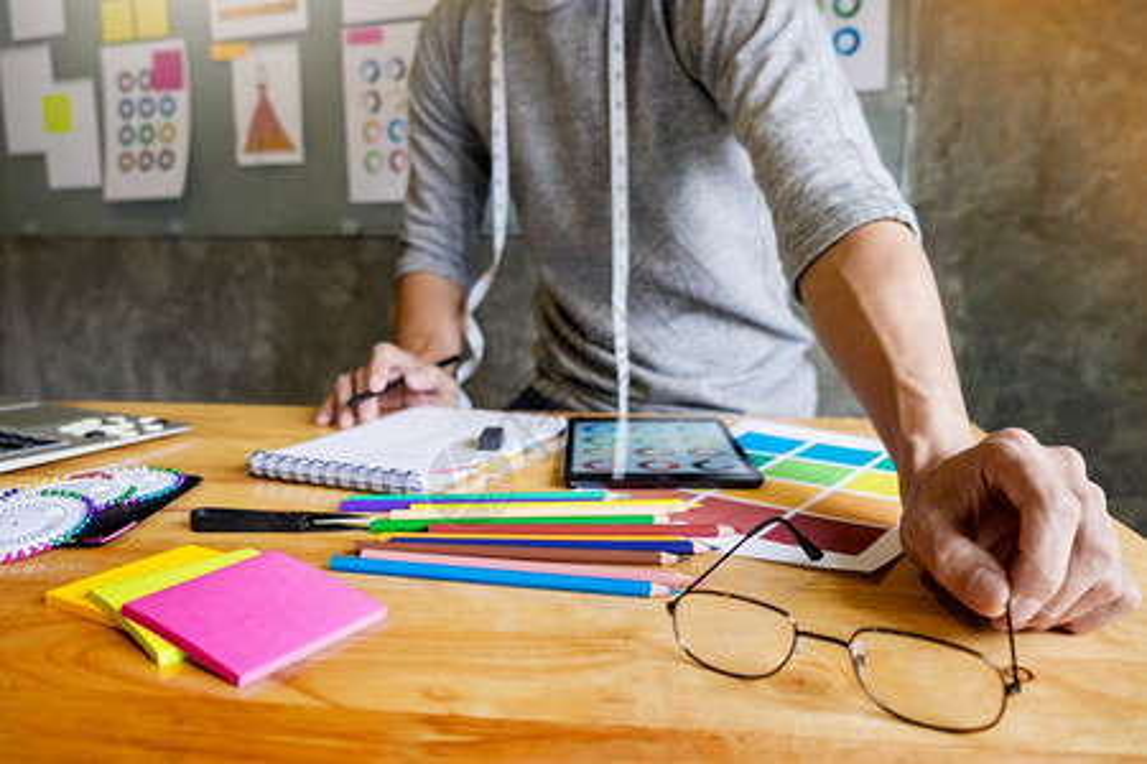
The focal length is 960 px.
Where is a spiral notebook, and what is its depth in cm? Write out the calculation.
Position in the image: (406, 449)
Endpoints: (251, 472), (564, 426)
Size in pixels = √((564 − 251)² + (472 − 426)²) = 316 px
Real size ≈ 20.8 cm
Depth = focal length × real size ÷ size in pixels = 960 × 20.8 ÷ 316 = 63.2 cm
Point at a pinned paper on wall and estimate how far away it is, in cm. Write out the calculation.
Position in the image: (378, 110)
Endpoints: (375, 202), (381, 26)
Size in pixels = √((381 − 375)² + (202 − 26)²) = 176 px
Real size ≈ 25.1 cm
Depth = focal length × real size ÷ size in pixels = 960 × 25.1 ÷ 176 = 136.9 cm
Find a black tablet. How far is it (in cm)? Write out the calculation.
Position in the image: (656, 454)
Endpoints: (567, 449), (750, 462)
Size in pixels = √((750 − 567)² + (462 − 449)²) = 183 px
Real size ≈ 12.0 cm
Depth = focal length × real size ÷ size in pixels = 960 × 12.0 ÷ 183 = 63.0 cm
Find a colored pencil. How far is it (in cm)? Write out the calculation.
Position in the image: (500, 576)
Endpoints: (332, 564), (674, 592)
Size in pixels = √((674 − 332)² + (592 − 564)²) = 343 px
Real size ≈ 15.5 cm
Depth = focal length × real size ÷ size in pixels = 960 × 15.5 ÷ 343 = 43.4 cm
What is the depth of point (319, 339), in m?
1.493
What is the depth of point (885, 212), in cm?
62.1
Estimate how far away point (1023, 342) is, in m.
1.221
